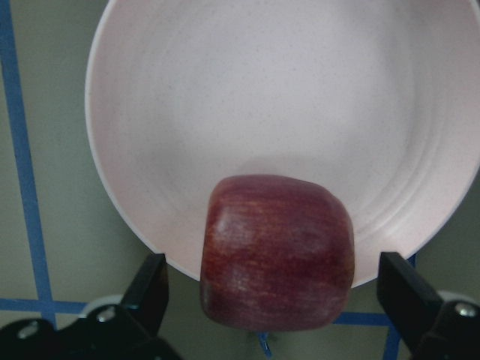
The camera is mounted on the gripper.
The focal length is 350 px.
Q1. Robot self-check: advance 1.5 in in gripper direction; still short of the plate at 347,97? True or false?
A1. true

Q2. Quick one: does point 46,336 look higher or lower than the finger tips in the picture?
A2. lower

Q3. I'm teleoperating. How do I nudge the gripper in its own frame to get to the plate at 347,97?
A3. right by 4.3 cm / up by 7.5 cm / forward by 4.9 cm

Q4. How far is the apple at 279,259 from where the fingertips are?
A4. 2.3 cm

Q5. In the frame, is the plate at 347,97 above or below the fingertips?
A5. above

